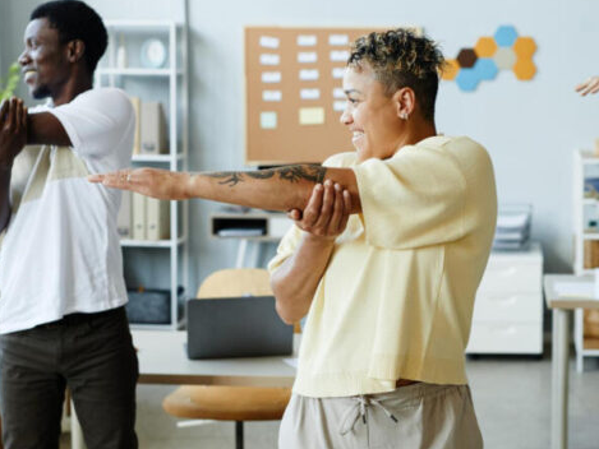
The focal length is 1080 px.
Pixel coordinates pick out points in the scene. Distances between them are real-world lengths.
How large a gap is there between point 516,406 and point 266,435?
1209 millimetres

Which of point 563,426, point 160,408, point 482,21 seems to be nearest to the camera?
point 563,426

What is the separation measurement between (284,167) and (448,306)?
378 millimetres

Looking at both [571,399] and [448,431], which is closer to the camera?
[448,431]

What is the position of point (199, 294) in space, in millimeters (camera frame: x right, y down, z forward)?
(-344, 241, 3771)

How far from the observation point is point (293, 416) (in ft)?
6.18

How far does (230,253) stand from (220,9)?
1.42 m

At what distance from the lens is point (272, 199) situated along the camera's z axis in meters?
1.60

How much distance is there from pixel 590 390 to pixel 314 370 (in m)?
3.69

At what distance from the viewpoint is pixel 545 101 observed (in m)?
6.06

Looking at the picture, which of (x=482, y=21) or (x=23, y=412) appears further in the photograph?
(x=482, y=21)

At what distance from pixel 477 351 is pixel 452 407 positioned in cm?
400

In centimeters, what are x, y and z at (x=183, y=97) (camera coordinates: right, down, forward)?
(-67, -74, 630)

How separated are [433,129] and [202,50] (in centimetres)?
459

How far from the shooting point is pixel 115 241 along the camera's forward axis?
2730mm

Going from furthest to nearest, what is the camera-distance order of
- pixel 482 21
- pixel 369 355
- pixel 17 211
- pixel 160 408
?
pixel 482 21, pixel 160 408, pixel 17 211, pixel 369 355

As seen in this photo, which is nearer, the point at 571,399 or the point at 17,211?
the point at 17,211

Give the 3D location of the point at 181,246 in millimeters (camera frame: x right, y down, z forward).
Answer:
(-694, 132, 6443)

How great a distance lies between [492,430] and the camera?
15.1 feet

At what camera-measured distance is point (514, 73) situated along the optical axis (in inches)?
238

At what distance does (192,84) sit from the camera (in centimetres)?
633

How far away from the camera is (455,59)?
6.08 metres

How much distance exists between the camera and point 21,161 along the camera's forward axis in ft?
8.70
